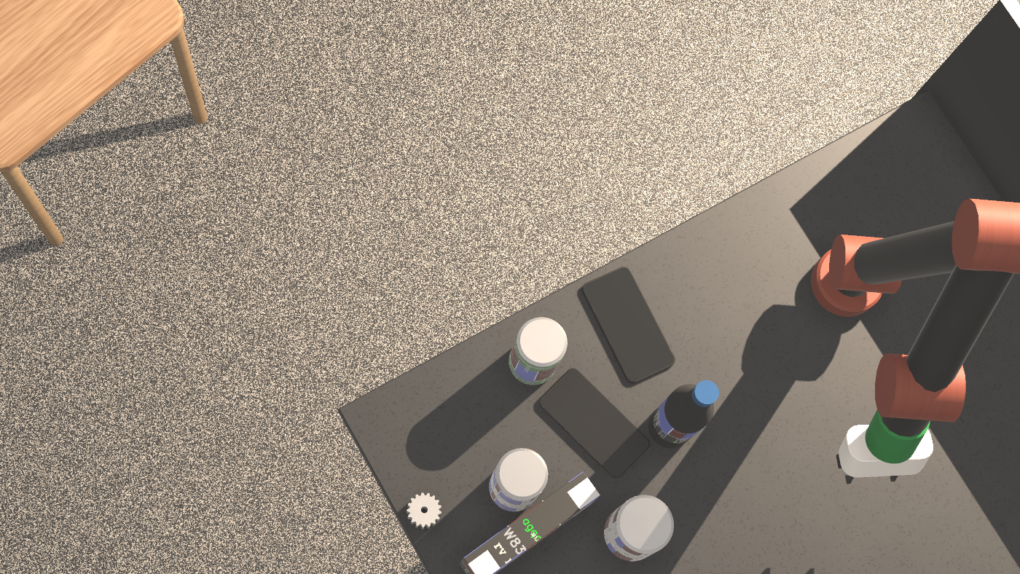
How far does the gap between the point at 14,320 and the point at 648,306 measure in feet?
4.699

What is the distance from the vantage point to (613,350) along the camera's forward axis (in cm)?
204.7

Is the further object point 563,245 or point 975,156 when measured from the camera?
point 563,245

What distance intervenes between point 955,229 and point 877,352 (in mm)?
524

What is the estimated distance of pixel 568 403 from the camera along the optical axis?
2020 millimetres

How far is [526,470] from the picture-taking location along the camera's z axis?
6.151 ft

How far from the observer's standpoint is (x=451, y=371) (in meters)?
2.025

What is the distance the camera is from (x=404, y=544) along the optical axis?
2860mm

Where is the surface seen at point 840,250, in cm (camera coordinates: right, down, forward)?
(44.4, -4.8, 200.3)

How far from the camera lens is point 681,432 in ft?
6.278

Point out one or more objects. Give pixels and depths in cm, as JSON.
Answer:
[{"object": "can", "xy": [538, 350], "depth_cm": 191.8}]

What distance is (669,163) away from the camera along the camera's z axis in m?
3.124

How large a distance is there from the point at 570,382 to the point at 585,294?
12.6cm

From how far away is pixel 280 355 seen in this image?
9.640ft

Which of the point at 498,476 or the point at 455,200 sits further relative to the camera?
the point at 455,200

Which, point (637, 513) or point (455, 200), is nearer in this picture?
point (637, 513)

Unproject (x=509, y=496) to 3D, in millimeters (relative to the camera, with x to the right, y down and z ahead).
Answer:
(0, 263, 1868)

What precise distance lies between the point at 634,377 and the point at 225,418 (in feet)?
3.704
